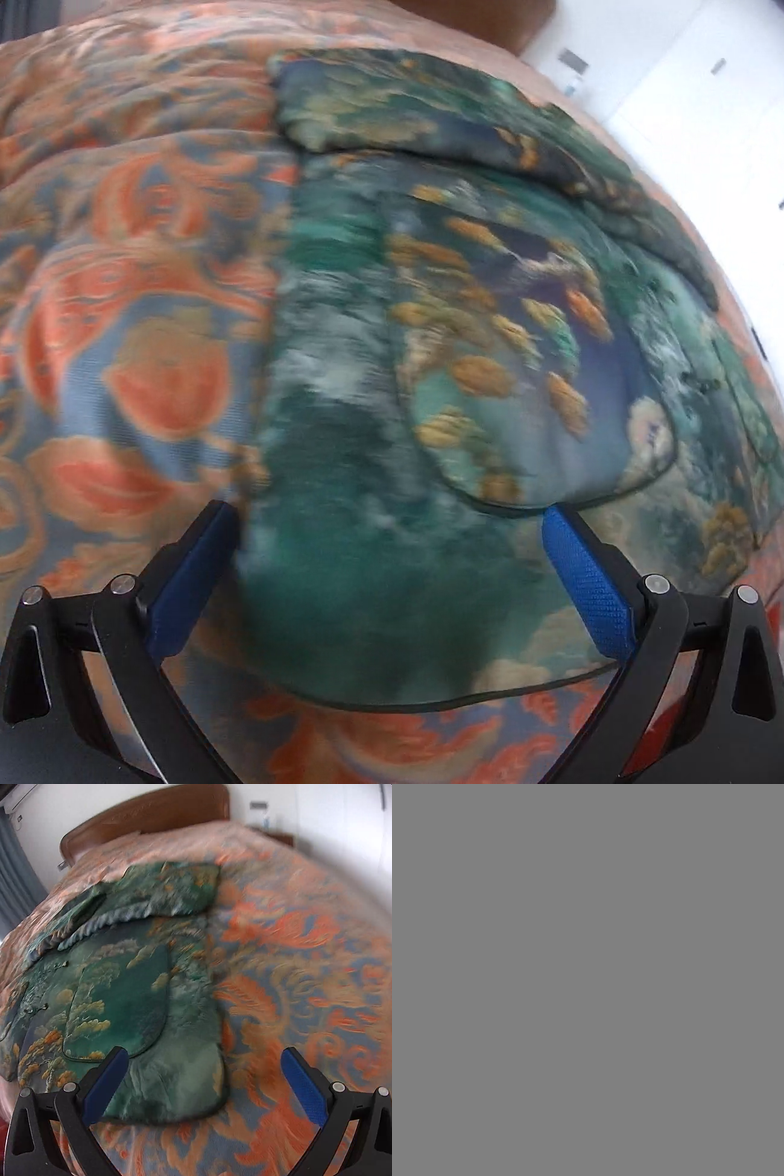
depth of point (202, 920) about 25.6 cm
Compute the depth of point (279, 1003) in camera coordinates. about 16.1 cm
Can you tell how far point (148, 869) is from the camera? about 43.0 cm
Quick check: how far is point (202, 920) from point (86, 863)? about 170.5 cm
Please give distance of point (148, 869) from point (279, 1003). about 46.9 cm
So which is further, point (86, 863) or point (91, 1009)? point (86, 863)
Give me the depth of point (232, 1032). about 15.0 cm
